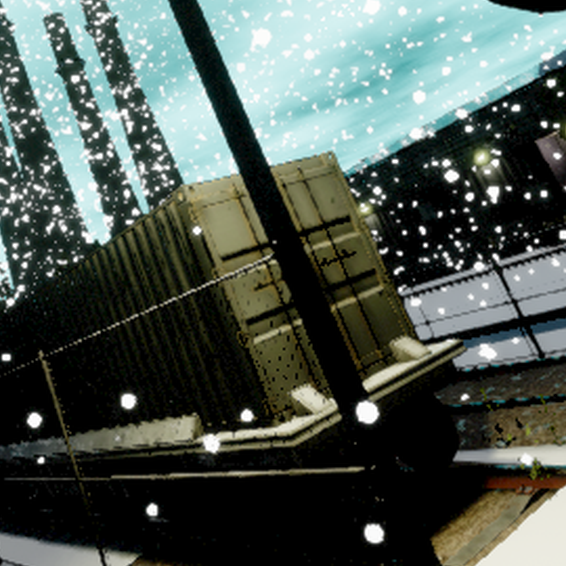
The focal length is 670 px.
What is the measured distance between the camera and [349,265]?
28.7ft

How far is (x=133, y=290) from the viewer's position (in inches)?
349

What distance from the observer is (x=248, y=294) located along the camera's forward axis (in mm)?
7677

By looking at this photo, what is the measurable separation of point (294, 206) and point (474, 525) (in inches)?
146

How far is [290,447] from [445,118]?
4527cm

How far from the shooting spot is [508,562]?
684cm

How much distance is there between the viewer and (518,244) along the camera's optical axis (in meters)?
40.7

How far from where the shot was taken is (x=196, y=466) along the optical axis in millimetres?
8657

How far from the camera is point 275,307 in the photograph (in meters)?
7.87

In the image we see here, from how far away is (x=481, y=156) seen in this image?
4013 centimetres

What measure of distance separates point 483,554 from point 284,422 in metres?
2.03

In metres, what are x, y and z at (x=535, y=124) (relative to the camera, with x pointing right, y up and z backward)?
(12.77, 8.74, -37.92)

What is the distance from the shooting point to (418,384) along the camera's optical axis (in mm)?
8443

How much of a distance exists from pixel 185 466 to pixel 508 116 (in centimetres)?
3456

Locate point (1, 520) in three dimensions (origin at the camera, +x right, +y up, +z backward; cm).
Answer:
(-660, -535, -1593)

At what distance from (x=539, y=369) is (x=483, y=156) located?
29232 millimetres

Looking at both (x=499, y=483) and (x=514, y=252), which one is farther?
(x=514, y=252)

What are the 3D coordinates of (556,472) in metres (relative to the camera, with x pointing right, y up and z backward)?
(2.59, -1.74, -8.17)

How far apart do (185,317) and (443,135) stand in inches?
1417
